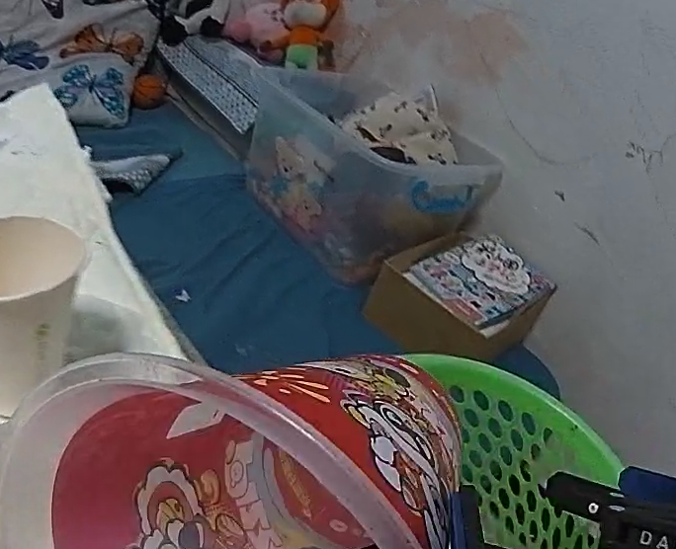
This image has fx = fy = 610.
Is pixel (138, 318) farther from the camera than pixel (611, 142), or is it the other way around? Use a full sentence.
Of the pair pixel (138, 318) and pixel (611, 142), the one farther out is pixel (611, 142).
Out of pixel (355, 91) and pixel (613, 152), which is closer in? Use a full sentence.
Of pixel (355, 91) and pixel (613, 152), the one in front from the camera's view is pixel (613, 152).
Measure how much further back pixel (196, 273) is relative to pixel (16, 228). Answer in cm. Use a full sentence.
The distance from the camera to pixel (196, 273) exceeds that to pixel (16, 228) by 67 centimetres.
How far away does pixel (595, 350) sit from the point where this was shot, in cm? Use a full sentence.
The depth of pixel (595, 350) is 99 centimetres.
